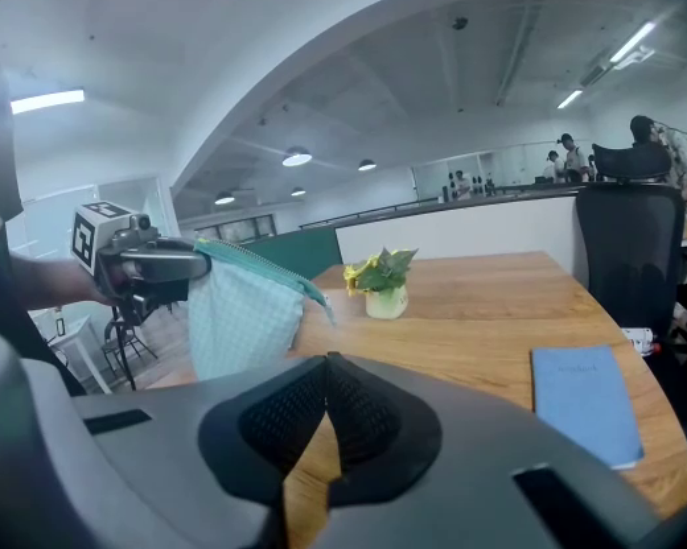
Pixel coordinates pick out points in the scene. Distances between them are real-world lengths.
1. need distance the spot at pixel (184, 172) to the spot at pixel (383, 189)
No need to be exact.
15 ft.
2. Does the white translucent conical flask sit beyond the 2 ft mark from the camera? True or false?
White translucent conical flask not visible.
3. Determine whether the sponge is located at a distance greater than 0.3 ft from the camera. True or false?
Sponge not found.
